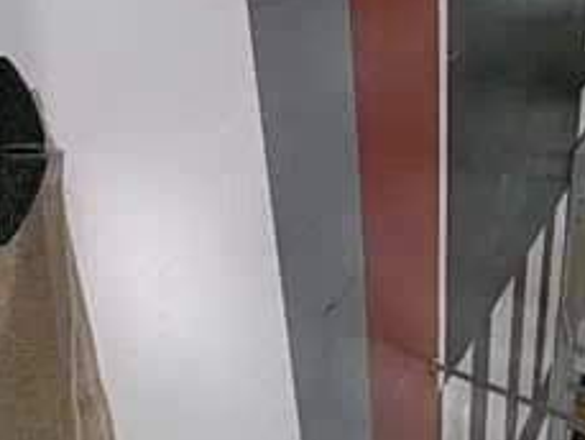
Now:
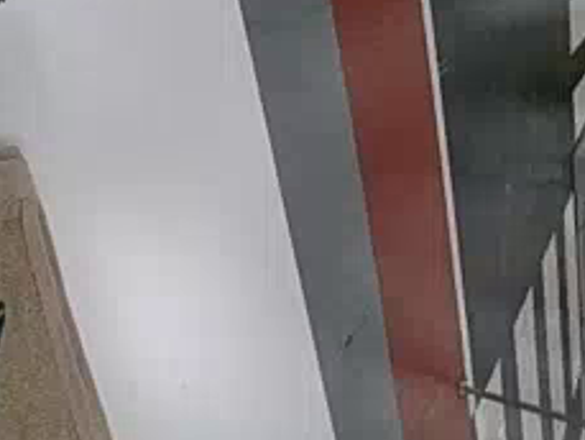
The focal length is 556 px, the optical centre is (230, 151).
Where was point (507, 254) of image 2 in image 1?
[494, 243]
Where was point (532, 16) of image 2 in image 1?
[551, 10]
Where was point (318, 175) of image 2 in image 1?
[315, 148]
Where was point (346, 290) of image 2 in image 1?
[331, 261]
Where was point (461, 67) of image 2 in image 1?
[471, 55]
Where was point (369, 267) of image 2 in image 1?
[356, 242]
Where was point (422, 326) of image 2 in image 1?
[402, 303]
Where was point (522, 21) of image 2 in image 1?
[539, 14]
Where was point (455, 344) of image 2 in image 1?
[432, 323]
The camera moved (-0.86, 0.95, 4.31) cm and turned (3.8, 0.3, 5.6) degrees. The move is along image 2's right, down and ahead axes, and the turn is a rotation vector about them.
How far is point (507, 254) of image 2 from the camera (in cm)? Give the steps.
In image 1: (494, 243)
Lens distortion: small
Corrected for the turn = (494, 243) rotated by (-3.8, -0.3, -5.6) degrees = (503, 255)
Parallax in x = 503 - 507 = -4 px, too small to triangulate
Depth ≈ 391.8 cm
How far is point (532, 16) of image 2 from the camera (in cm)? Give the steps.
In image 1: (551, 10)
Lens distortion: small
Corrected for the turn = (551, 10) rotated by (-3.8, -0.3, -5.6) degrees = (529, 19)
Parallax in x = 529 - 532 = -3 px, too small to triangulate
Depth ≈ 442.6 cm
